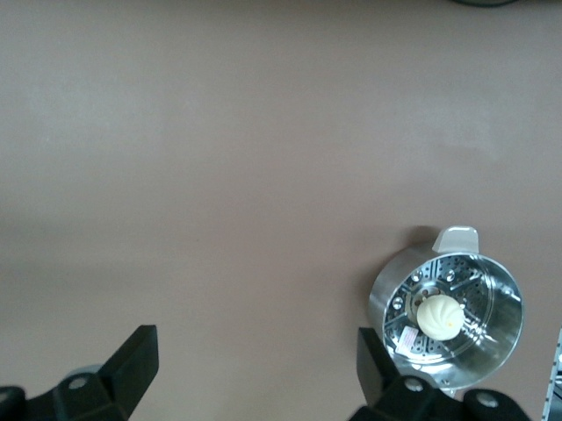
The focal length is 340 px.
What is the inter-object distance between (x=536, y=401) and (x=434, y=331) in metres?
0.307

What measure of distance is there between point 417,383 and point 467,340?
62.7cm

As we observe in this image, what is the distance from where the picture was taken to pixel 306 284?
23.60 inches

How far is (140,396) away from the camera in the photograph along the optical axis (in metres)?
0.129

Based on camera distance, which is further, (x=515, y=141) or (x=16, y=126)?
(x=515, y=141)

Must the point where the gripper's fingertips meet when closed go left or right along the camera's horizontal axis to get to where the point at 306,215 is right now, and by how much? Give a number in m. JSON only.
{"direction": "right", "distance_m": 0.051}

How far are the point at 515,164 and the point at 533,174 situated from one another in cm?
3.8

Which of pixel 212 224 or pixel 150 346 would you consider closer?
pixel 150 346

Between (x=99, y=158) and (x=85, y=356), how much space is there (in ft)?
1.150

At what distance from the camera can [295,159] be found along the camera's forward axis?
1.845 feet

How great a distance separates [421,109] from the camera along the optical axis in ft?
1.844

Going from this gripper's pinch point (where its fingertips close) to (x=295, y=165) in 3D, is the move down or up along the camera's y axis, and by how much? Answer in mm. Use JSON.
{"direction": "up", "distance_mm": 137}

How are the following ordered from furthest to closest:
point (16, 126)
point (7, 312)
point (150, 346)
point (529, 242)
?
point (529, 242) → point (7, 312) → point (16, 126) → point (150, 346)

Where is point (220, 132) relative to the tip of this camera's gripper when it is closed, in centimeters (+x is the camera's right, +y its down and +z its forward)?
(-9.0, -18.9, 38.3)

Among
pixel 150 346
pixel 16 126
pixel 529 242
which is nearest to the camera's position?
pixel 150 346

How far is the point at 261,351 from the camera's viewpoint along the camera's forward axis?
2.017ft

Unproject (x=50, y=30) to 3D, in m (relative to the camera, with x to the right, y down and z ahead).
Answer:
(-0.351, -0.274, 0.508)

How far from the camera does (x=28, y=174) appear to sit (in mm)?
539

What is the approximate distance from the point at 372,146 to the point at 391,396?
1.672 feet

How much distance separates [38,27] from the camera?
19.93 inches

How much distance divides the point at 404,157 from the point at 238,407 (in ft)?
1.785

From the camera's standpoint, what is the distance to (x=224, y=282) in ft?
1.933

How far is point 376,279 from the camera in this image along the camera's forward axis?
59.8cm

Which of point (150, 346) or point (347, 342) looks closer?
point (150, 346)

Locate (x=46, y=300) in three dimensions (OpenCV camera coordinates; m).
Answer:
(-0.403, 0.151, 0.574)

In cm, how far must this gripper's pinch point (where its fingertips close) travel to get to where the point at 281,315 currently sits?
46.0

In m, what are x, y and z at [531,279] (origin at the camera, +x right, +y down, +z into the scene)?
(0.461, 0.126, 0.625)
